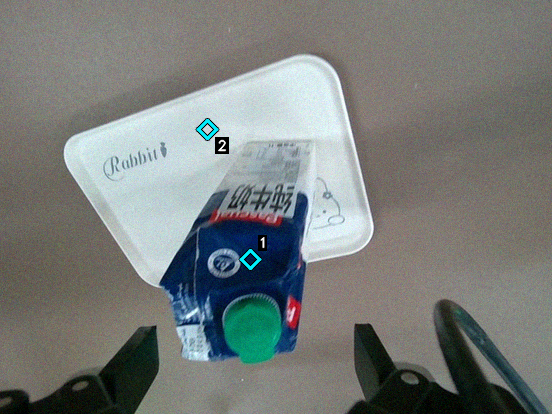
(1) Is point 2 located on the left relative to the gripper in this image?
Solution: yes
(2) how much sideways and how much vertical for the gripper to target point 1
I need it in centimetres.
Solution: 0.4 left and 2.9 up
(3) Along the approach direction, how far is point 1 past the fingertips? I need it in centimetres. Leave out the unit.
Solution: 2.3
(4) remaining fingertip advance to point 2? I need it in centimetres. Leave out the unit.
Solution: 18.4
